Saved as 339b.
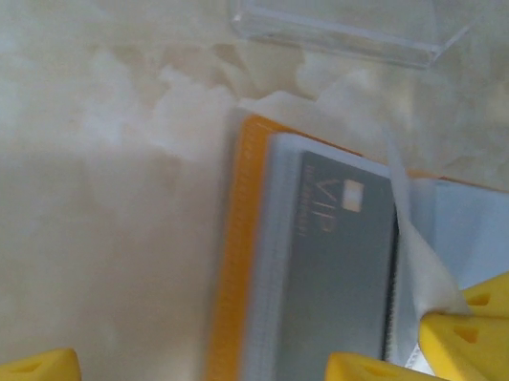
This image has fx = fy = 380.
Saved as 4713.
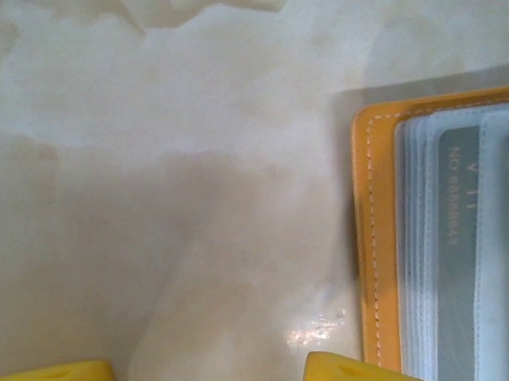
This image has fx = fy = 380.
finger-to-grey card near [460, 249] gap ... 75 millimeters
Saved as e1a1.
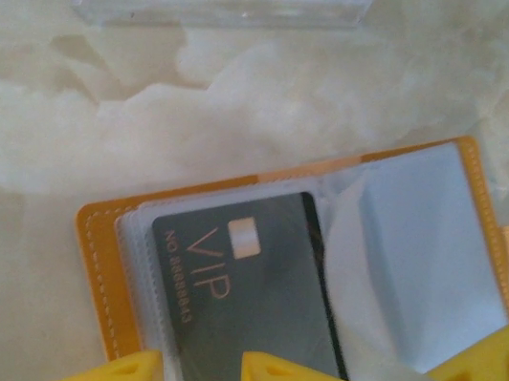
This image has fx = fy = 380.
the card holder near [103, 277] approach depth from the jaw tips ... 19 millimeters
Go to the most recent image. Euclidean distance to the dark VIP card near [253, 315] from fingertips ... 22 millimeters
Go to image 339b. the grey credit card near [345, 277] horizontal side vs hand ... right
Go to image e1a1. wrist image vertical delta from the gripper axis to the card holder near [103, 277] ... up: 15 millimeters
